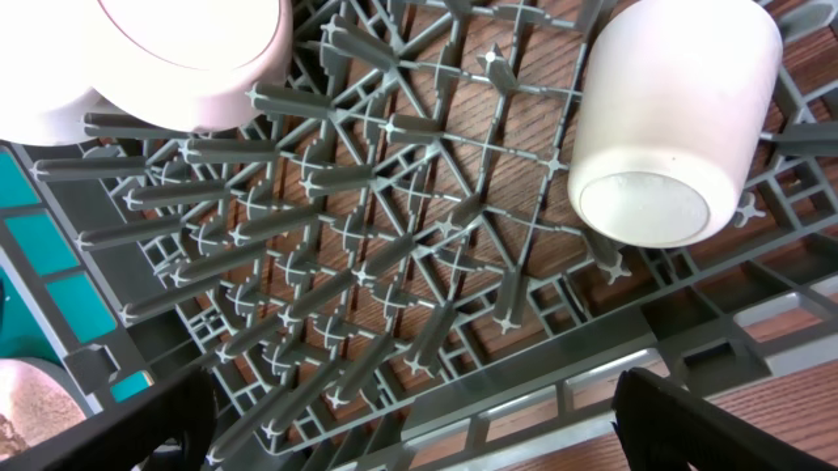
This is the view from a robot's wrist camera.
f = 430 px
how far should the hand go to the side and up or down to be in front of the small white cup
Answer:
8.6 cm right; 4.7 cm up
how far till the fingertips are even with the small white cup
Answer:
7.6 cm
